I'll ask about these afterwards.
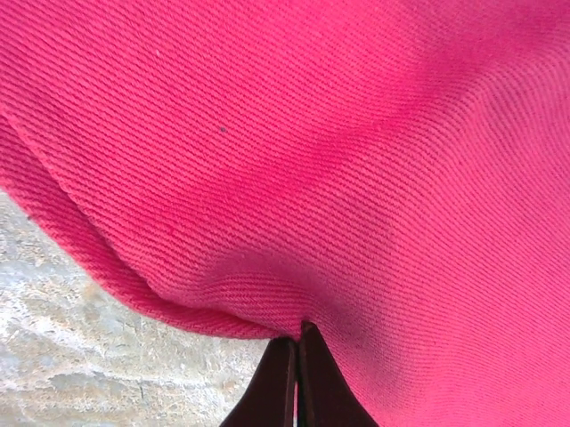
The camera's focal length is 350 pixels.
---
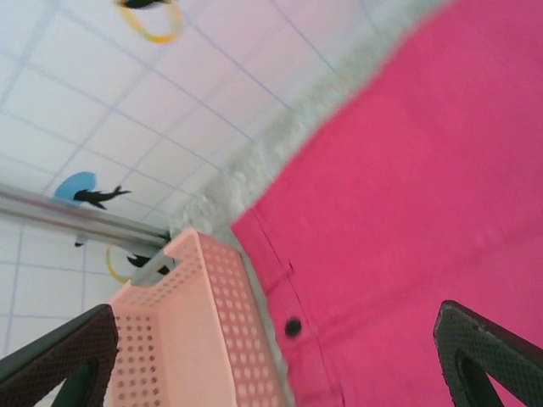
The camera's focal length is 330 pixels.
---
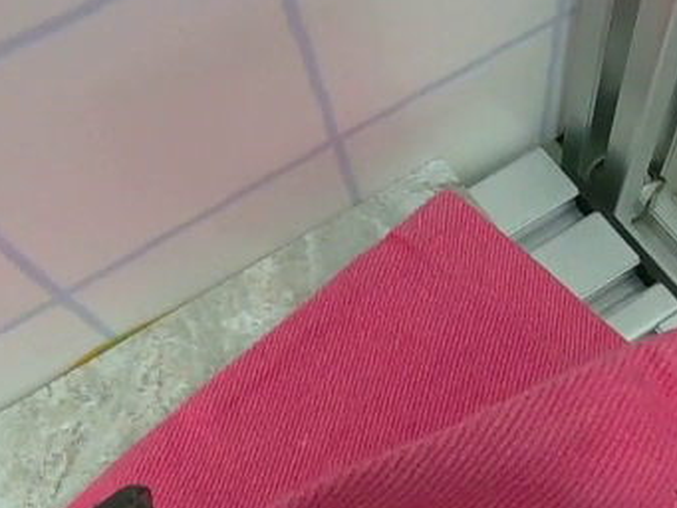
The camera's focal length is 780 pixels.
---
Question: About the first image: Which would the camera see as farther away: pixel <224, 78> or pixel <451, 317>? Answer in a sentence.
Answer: Pixel <451, 317>, it's more distant.

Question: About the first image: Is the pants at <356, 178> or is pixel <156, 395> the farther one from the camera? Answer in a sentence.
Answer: I think pixel <156, 395>.

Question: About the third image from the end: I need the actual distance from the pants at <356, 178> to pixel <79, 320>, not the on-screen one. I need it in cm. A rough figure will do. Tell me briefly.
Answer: roughly 9 cm

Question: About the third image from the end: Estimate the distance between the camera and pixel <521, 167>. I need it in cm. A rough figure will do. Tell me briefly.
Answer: 10 cm.

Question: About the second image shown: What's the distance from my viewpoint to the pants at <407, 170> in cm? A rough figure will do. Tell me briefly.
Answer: Somewhere near 34 cm.

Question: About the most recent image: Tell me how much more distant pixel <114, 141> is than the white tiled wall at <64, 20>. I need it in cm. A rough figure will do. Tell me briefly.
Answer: 3 cm more distance.

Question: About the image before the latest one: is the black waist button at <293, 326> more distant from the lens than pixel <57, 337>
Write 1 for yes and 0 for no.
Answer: 1

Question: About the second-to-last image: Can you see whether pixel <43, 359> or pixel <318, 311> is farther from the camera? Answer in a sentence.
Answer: Pixel <318, 311> is further.

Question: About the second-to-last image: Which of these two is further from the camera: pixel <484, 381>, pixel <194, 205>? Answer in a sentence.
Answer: Pixel <194, 205> sits farther back.

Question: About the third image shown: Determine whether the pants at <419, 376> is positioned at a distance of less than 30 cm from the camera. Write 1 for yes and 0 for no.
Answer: 1

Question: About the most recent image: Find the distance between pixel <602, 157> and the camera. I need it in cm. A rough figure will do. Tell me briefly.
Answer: Depth: 24 cm.

